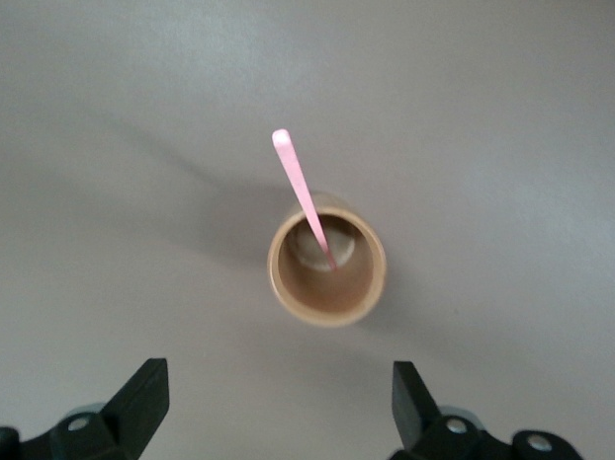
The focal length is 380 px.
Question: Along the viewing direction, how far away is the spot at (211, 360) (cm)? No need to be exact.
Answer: Approximately 40 centimetres.

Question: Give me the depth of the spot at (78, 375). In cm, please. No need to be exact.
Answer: It's roughly 41 centimetres from the lens.

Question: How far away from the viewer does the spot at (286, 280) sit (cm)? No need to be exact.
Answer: I'd say 28 centimetres.

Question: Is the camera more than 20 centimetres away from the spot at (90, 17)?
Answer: Yes

